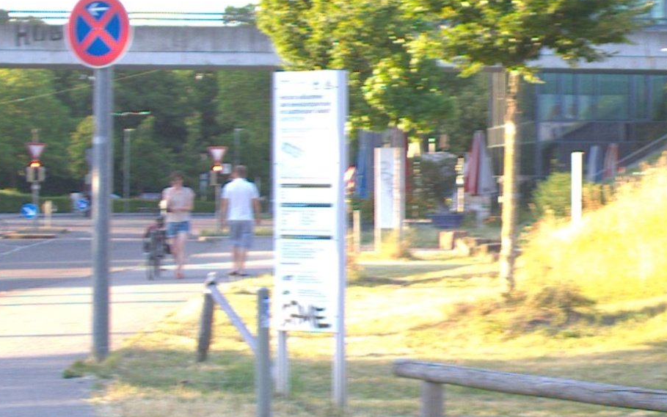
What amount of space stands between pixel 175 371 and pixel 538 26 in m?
5.64

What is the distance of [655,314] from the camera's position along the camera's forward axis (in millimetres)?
25062

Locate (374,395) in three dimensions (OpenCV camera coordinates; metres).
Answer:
(0.30, 1.34, 18.18)

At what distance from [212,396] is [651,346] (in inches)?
250

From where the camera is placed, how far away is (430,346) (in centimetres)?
2339

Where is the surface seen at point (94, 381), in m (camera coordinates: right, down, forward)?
(-1.78, 1.27, 18.70)

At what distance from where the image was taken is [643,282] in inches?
1085

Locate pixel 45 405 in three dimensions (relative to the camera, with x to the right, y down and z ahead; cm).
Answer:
(-193, 131, 1692)

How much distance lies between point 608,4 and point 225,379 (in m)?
6.58

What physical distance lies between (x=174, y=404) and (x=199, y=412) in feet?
2.12

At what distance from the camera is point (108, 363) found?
20959 mm

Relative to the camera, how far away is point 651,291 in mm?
27119

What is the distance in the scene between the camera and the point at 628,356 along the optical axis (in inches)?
853

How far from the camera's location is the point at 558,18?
23.5 meters

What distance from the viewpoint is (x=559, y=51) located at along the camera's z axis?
2386 cm

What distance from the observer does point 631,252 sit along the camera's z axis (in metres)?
30.2

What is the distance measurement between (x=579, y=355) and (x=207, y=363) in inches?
133
